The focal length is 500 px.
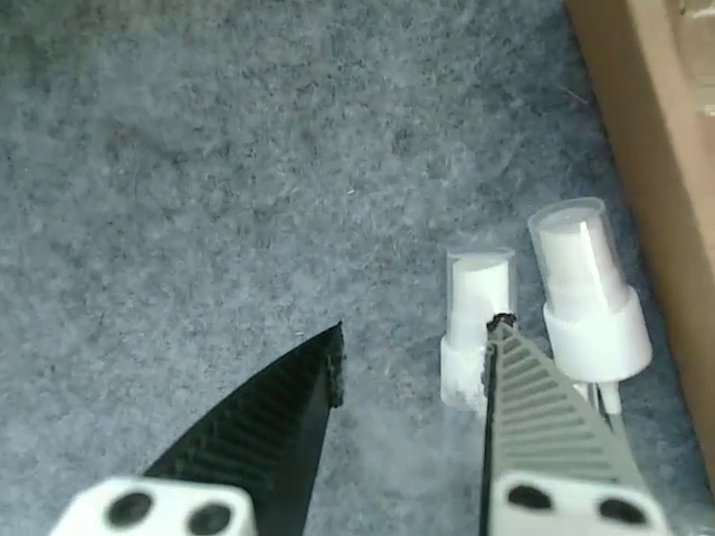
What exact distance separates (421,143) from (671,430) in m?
0.107

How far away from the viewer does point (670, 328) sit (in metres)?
0.134

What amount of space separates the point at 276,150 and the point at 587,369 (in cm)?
9.9

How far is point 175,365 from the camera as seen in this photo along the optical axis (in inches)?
6.31

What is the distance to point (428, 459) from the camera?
0.508 ft

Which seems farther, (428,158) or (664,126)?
(428,158)

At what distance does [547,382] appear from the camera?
0.103 m

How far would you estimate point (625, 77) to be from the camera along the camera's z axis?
100 millimetres

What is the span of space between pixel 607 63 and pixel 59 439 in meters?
0.198

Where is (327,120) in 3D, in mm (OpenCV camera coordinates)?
(-8, -40, 136)

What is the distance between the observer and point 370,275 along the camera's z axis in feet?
0.472

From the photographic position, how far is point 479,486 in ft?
0.506

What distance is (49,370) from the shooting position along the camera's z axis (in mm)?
168

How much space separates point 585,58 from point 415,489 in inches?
5.13

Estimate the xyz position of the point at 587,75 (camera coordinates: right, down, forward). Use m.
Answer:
(0.057, -0.047, 0.125)

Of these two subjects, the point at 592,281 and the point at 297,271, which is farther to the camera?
the point at 297,271

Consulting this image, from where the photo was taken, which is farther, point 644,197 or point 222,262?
point 222,262
